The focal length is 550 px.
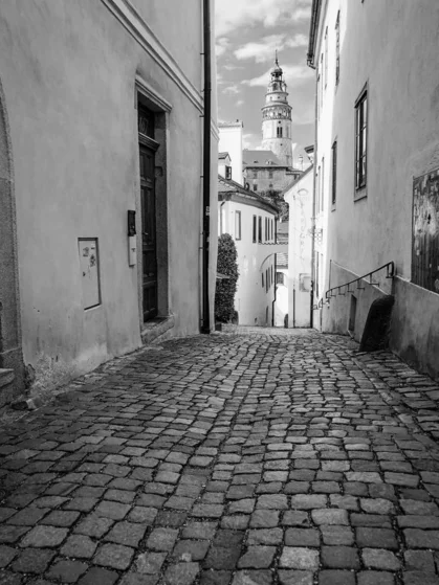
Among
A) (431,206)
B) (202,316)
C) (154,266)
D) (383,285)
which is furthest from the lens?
(202,316)

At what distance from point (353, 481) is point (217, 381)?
2.63 m

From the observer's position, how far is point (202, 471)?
3.20m

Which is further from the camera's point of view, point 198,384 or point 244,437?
point 198,384

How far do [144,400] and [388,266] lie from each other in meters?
3.57

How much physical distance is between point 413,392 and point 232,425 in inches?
61.3

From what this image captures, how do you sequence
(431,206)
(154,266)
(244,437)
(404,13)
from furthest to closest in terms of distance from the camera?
(154,266)
(404,13)
(431,206)
(244,437)

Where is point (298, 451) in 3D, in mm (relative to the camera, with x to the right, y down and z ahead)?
(486, 985, 3395)

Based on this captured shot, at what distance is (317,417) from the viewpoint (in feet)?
13.3

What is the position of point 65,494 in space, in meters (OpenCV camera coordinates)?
(-0.79, 1.04, 2.81)

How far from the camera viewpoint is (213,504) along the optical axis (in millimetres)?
2781

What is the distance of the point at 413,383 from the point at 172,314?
4615mm

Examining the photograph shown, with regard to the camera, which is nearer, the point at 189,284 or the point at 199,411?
the point at 199,411

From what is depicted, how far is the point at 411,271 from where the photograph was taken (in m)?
5.62

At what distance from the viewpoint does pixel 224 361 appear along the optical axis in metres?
6.45

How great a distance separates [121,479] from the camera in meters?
2.99

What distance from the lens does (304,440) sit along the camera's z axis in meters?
3.59

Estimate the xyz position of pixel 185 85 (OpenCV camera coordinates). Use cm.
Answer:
(-56, -347, 907)

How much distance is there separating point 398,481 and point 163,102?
6.48 metres

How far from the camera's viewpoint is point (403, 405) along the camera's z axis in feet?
13.8

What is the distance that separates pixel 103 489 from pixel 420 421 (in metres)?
2.20

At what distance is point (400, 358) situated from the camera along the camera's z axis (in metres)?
5.84

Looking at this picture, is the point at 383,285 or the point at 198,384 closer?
the point at 198,384
